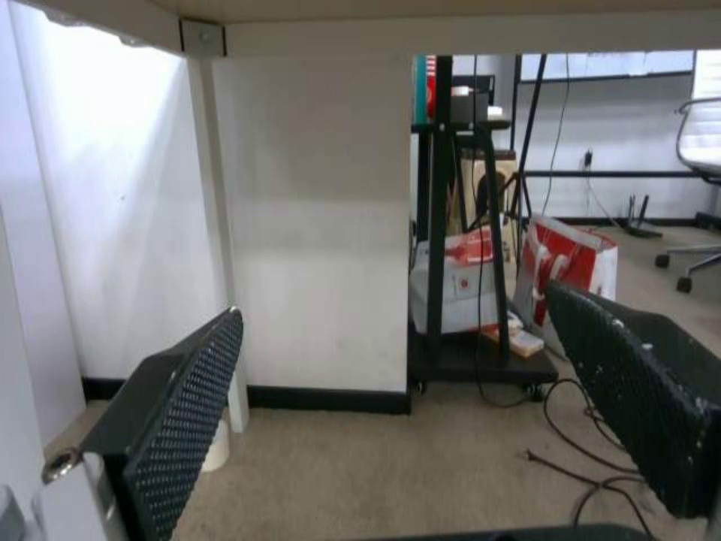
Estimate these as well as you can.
the depth at the white wheeled office chair, in cm? -> 176.3
Please report the distance between the lens and point [21, 110]. Give it in cm. -> 80.3
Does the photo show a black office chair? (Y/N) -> N
